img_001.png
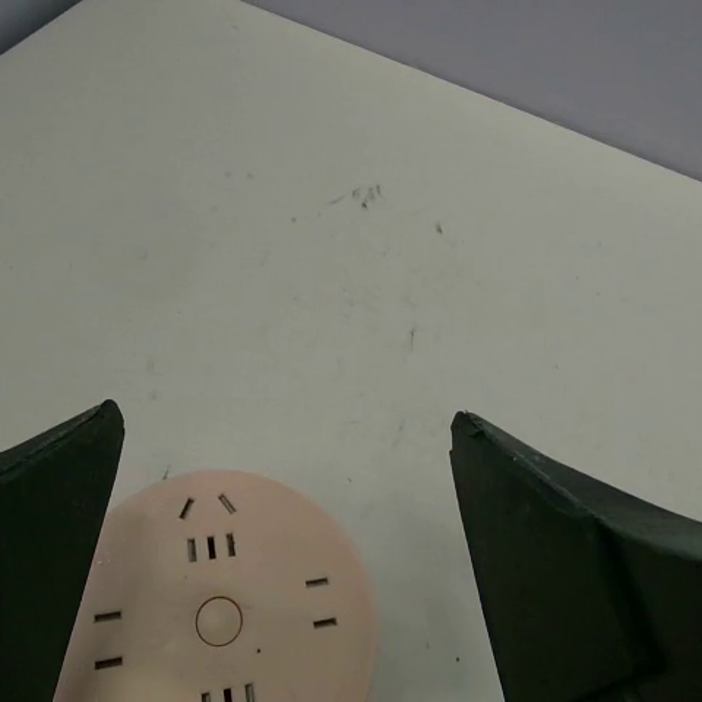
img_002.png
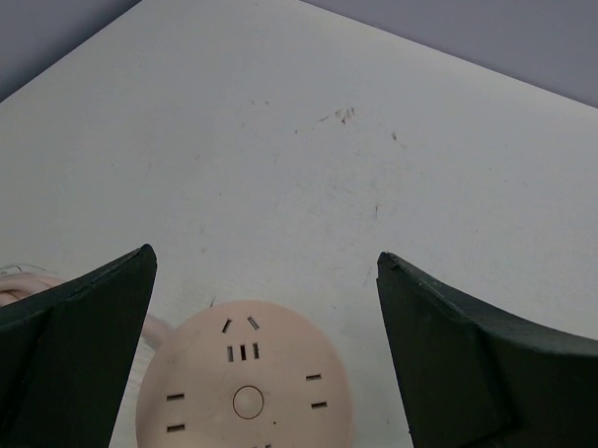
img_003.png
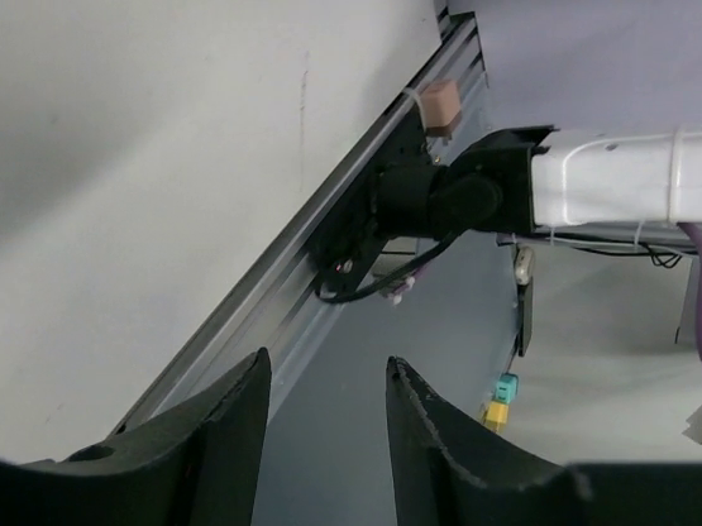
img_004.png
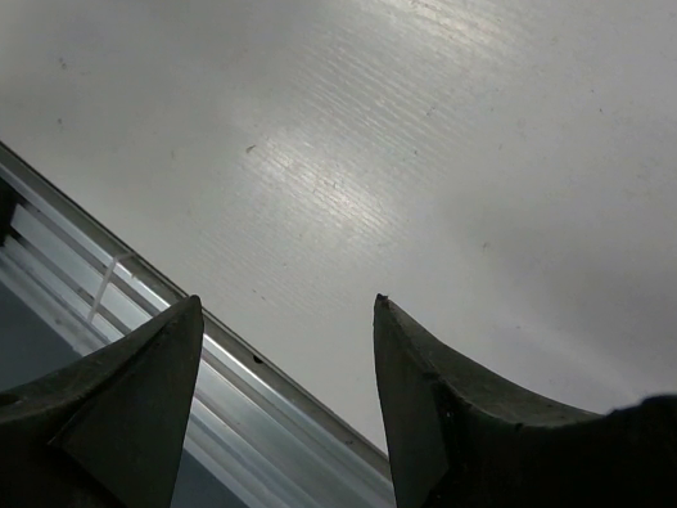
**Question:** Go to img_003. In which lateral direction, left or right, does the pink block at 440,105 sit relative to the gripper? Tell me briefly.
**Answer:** Aligning the TCP with the pink block at 440,105 requires a shift to the right.

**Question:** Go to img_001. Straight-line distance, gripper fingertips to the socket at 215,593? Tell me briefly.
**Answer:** The distance from the fingertips to the socket at 215,593 is 7.0 cm.

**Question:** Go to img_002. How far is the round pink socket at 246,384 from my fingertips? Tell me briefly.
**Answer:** From the fingertips, the distance to the round pink socket at 246,384 comes to 7.2 cm.

